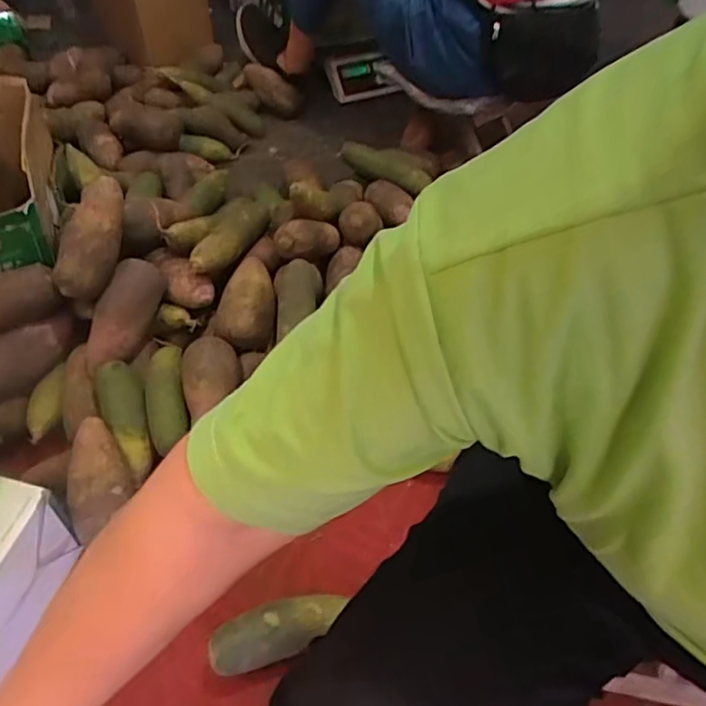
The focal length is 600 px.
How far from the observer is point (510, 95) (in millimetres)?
1153

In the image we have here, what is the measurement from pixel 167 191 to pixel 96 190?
0.399 m

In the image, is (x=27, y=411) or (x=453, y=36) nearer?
(x=27, y=411)

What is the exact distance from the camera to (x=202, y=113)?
1327 millimetres

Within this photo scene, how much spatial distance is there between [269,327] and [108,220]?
10.52 inches

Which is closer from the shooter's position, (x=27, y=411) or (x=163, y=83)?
(x=27, y=411)

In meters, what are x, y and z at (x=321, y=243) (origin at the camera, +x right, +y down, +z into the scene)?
(-0.049, -0.170, 0.937)

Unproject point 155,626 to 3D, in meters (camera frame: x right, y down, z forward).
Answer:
(-0.101, 0.140, 0.310)

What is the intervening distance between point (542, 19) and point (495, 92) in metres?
0.139

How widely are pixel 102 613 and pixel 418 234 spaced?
0.232m

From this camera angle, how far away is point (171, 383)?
862 mm

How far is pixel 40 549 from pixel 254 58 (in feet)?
4.384

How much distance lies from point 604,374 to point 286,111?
1.398 meters

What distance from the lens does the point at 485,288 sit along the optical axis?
0.207m

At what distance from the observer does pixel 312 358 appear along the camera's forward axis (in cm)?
26.1

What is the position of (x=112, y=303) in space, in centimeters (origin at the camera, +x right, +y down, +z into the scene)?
(-34.3, -7.1, 86.3)

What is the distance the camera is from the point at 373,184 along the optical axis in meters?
1.182

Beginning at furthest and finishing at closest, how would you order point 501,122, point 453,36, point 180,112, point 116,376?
1. point 180,112
2. point 501,122
3. point 453,36
4. point 116,376

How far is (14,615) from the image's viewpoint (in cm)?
65.8

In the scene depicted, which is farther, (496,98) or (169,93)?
(169,93)

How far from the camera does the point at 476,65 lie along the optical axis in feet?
3.515

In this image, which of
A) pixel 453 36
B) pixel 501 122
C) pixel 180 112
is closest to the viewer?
pixel 453 36

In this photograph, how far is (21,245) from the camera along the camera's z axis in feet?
2.745
